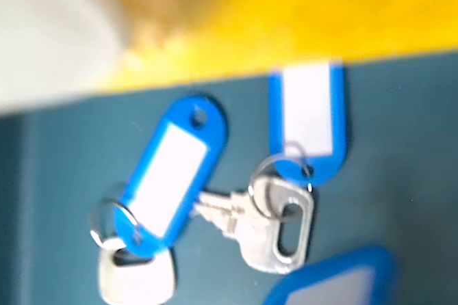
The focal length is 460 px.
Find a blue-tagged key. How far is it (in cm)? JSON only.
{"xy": [182, 155], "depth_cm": 14.7}
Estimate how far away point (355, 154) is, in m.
0.138
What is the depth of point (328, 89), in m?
0.137
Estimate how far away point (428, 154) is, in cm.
13.2
